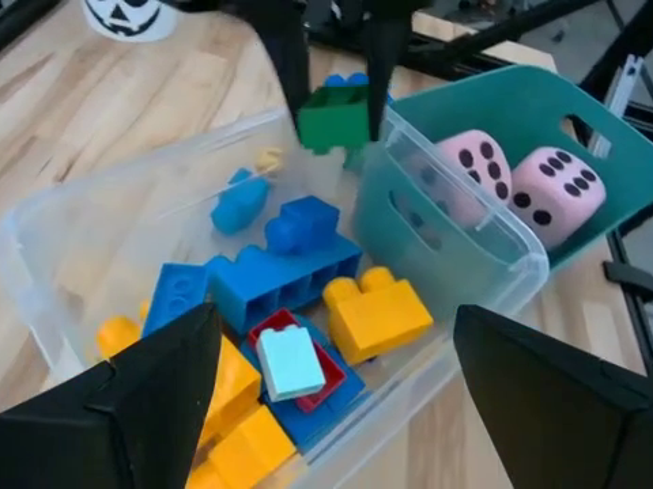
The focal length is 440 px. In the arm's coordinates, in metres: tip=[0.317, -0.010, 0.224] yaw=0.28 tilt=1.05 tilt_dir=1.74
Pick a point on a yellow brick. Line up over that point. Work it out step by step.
Yellow brick: at (378, 311)
Where the gripper would land: below the picture
Gap right in the picture: about 0.076 m
Gap up in the picture: about 0.111 m
Picture right, in the arm's axes = (cos(yaw), sin(yaw)) = (cos(0.28), sin(0.28)) = (0.961, 0.276)
Picture up, in the arm's axes = (-sin(yaw), cos(yaw)) = (-0.276, 0.961)
Move = gap right * picture right + gap up * picture up = 0.076 * (0.961, 0.276) + 0.111 * (-0.276, 0.961) = (0.042, 0.128) m
Target = tip + move = (0.317, -0.010) + (0.042, 0.128) = (0.359, 0.118) m
Length of the move = sqrt(0.042^2 + 0.128^2) = 0.135 m
Lined up before moving (within 0.02 m)? 0.135 >= 0.02, so no
